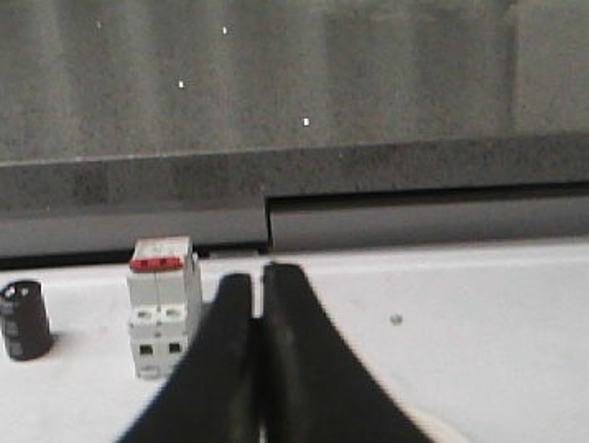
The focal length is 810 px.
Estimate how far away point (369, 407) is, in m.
0.078
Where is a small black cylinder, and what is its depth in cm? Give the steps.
Pixel: (20, 302)
Opposite edges: (14, 283), (31, 358)
Apparent size = sqrt((31 - 14)^2 + (358 - 283)^2) = 77 px
Real size: about 5.1 cm
Depth = focal length * real size / apparent size = 810 * 5.1 / 77 = 53.6 cm
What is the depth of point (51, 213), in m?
0.624
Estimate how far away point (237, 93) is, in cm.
70.8
